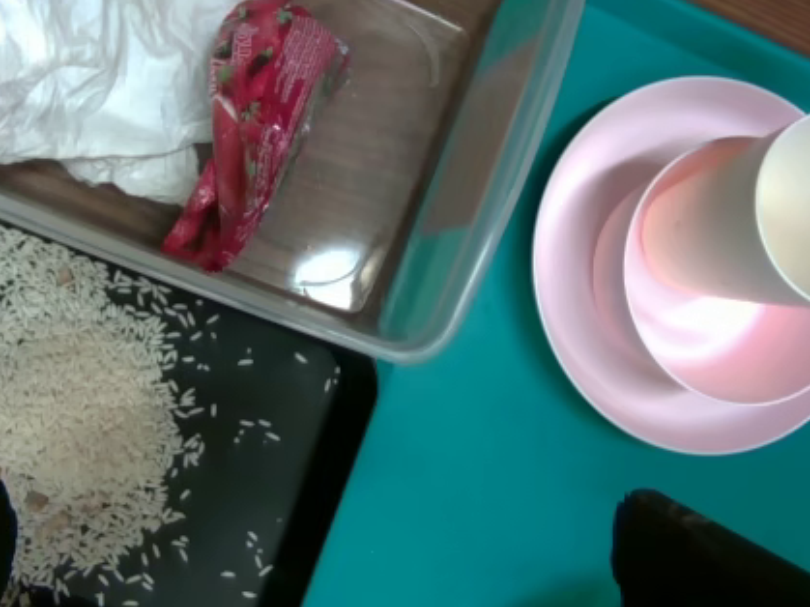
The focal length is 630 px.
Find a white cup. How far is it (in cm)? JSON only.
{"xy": [793, 225], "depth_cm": 26.3}
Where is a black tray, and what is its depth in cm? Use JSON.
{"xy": [265, 490], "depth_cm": 30.0}
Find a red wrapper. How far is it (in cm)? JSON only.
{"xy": [279, 55], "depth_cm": 26.1}
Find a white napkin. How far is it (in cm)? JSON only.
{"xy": [80, 18], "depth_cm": 26.1}
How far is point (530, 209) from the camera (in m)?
0.318
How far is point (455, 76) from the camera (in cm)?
31.8
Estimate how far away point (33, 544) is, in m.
0.286
